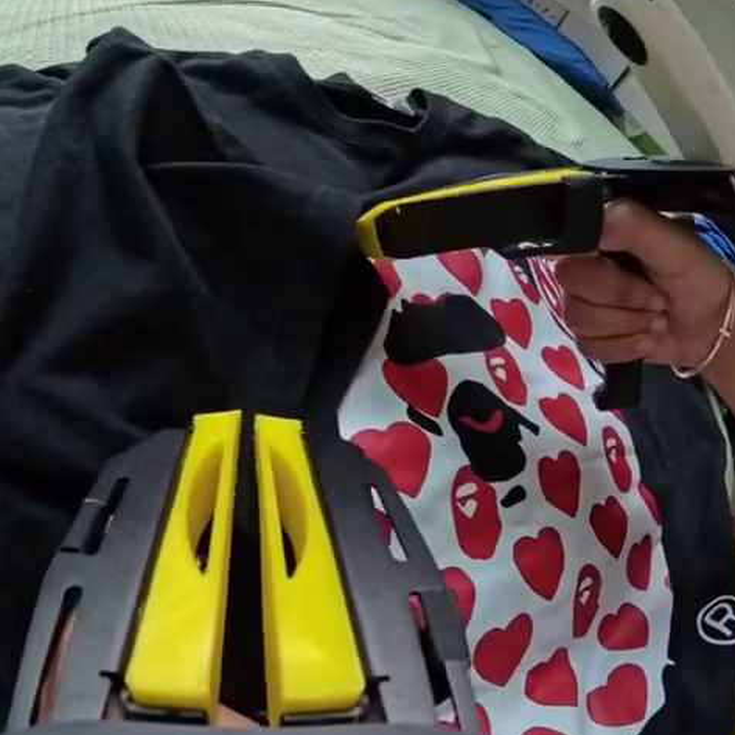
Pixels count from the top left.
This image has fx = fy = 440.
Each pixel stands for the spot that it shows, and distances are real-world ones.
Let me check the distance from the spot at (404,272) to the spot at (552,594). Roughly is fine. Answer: My estimate is 231 mm.
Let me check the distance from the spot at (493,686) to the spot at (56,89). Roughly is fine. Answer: My estimate is 493 mm.
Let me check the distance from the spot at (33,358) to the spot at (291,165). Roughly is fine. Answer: My estimate is 235 mm.
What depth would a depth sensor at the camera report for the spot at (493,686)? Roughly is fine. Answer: 207 mm from the camera.
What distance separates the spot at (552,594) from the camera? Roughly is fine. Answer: Roughly 247 mm.
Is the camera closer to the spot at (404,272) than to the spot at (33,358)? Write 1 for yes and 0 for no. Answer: 0
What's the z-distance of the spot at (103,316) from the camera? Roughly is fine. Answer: Roughly 169 mm from the viewpoint.
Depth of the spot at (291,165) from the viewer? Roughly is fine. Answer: It's roughly 311 mm from the lens.
